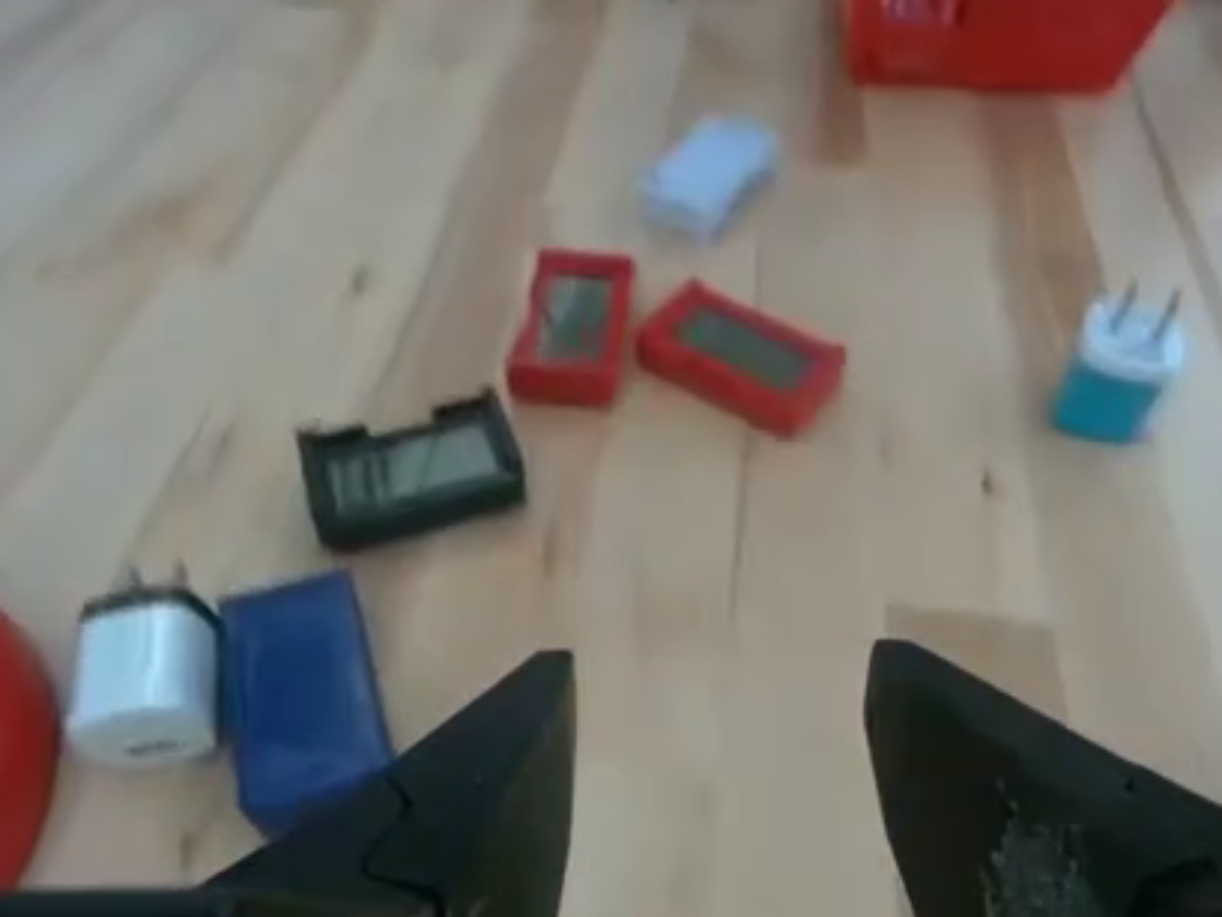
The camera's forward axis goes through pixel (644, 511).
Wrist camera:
Operator: What is the camera-relative position of the white charger, in millimetres, with the axes x right, y down, z forward?
Robot: [-114, 38, 222]
Operator: Find the black display in the camera frame (x right, y down, z forward) and report its coordinates in millimetres.
Robot: [-67, -11, 285]
